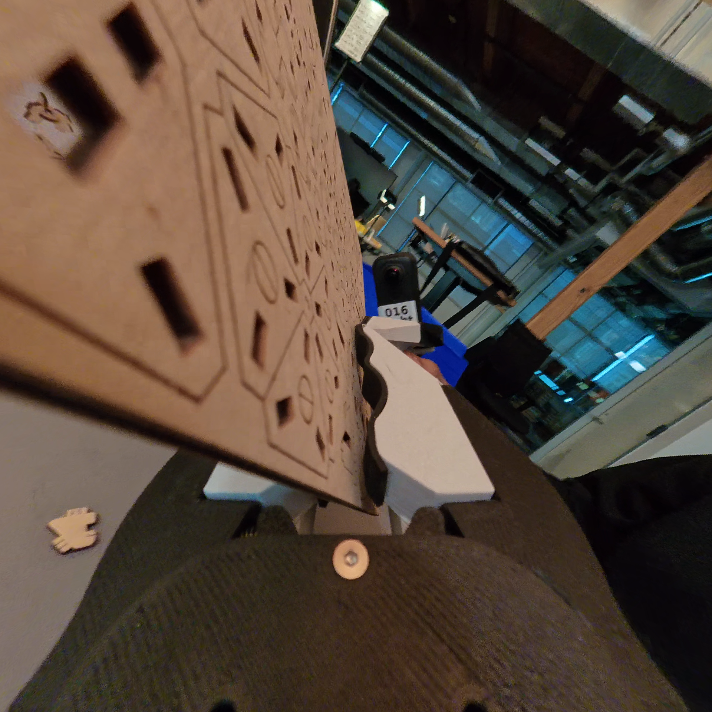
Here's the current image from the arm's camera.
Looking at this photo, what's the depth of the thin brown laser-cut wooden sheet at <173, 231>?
0.033 metres
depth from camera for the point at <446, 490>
0.065 metres
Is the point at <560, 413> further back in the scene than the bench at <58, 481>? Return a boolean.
True
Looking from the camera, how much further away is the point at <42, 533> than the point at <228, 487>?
0.051 metres
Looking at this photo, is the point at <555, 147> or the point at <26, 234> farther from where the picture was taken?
The point at <555, 147>
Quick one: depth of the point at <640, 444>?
2.619 metres
